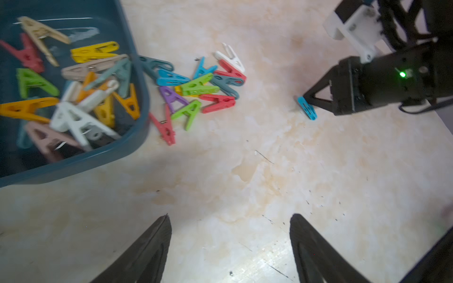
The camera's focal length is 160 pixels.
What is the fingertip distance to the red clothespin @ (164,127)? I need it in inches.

The distance from the fingertips to the red clothespin @ (164,127) is 6.1 inches.

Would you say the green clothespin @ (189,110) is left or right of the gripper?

The green clothespin @ (189,110) lies to the gripper's left.

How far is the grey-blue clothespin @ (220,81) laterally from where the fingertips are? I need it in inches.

Relative to the jaws, the side-to-side position of the grey-blue clothespin @ (220,81) is 0.4 inches left.

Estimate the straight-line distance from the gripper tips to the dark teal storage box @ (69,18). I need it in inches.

The dark teal storage box @ (69,18) lies roughly 13.6 inches from the fingertips.

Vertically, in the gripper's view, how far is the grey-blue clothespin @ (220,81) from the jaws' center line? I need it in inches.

Aligning the fingers with the grey-blue clothespin @ (220,81), as seen in the wrist camera, takes a vertical move of 1.9 inches up.

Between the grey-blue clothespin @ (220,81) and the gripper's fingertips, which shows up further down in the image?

In the image, the gripper's fingertips appear further down.

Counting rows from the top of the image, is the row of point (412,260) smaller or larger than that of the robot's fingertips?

The row number is larger for point (412,260).

